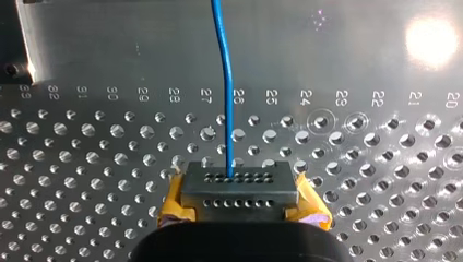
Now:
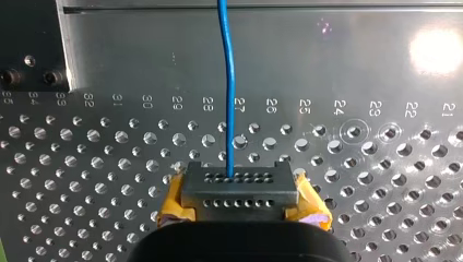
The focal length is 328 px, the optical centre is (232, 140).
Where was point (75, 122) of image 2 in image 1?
[41, 116]
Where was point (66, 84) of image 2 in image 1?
[28, 76]
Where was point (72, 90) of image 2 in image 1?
[36, 82]
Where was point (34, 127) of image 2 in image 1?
[0, 121]
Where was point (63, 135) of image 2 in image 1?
[30, 129]
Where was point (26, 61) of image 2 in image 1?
out of view
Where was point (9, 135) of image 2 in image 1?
out of view
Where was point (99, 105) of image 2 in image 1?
[64, 97]
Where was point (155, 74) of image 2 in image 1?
[119, 65]
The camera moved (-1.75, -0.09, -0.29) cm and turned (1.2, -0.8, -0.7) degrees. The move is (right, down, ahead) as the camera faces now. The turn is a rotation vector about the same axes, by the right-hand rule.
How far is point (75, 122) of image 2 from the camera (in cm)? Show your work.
Match in image 1: (41, 116)
Lens distortion: small
Without the rotation = (41, 116) rotated by (-1.2, 0.8, 0.7) degrees = (48, 121)
Shift in x = 48 - 75 = -27 px
Pixels from centre = 48 - 232 = -184 px
Depth = (focal length · move right - pixels from centre · move ahead) / shift = (328 · (-1.75) - (-184) · (-0.29)) / (-27) = (-574 - 53.36) / (-27) = -627.36 / (-27) = 23.2 cm
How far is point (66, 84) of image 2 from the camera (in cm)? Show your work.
Match in image 1: (28, 76)
Lens distortion: small
Without the rotation = (28, 76) rotated by (-1.2, 0.8, 0.7) degrees = (36, 81)
Shift in x = 36 - 66 = -30 px
Pixels from centre = 36 - 232 = -196 px
Depth = (focal length · move right - pixels from centre · move ahead) / shift = (328 · (-1.75) - (-196) · (-0.29)) / (-30) = (-574 - 56.84) / (-30) = -630.84 / (-30) = 21.0 cm
